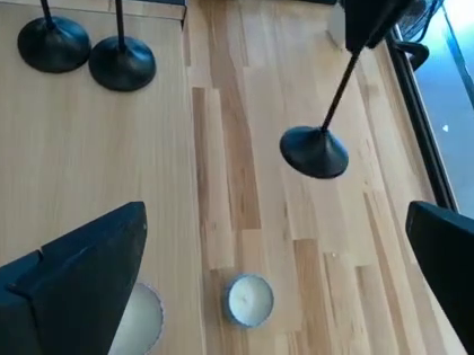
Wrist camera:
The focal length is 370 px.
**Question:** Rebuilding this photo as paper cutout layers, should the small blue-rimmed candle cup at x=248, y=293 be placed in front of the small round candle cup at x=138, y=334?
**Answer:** no

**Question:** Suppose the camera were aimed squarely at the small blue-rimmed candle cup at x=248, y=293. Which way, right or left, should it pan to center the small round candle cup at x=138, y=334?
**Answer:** left

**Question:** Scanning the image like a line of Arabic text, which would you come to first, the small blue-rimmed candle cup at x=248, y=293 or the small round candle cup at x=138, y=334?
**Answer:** the small blue-rimmed candle cup

